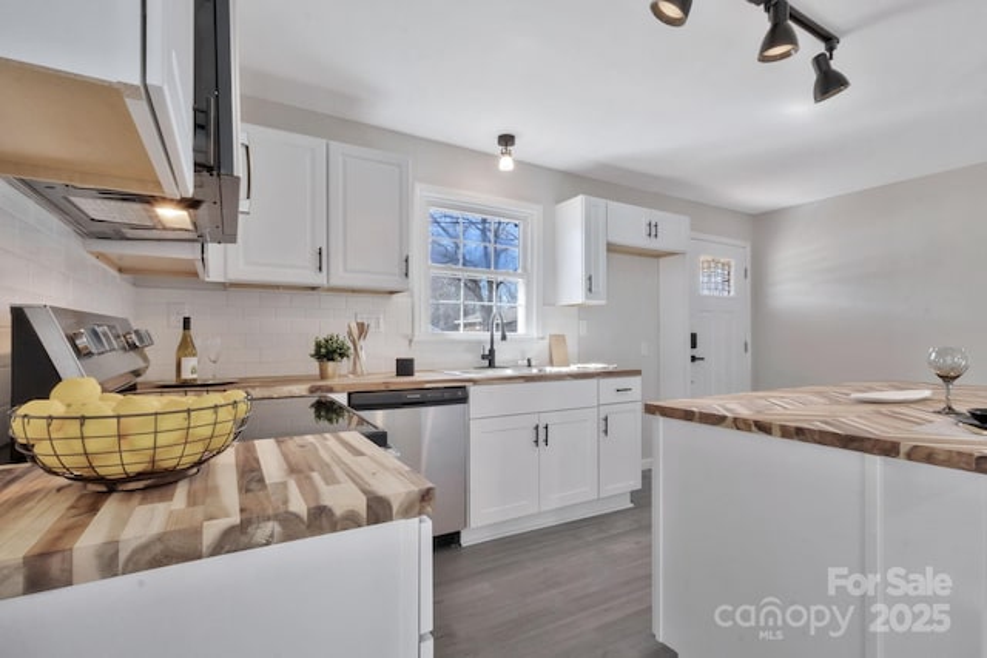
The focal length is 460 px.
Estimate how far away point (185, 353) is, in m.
2.13
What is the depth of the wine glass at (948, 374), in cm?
146.8
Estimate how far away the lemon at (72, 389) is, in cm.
70.4
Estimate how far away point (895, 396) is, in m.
1.63
